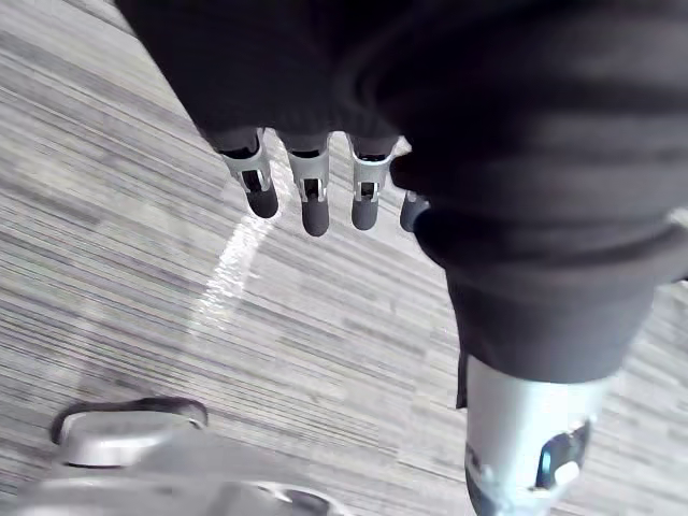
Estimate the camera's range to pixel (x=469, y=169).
2.3 in.
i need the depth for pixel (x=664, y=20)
1.7 in.
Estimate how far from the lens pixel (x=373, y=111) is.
3.0 in.
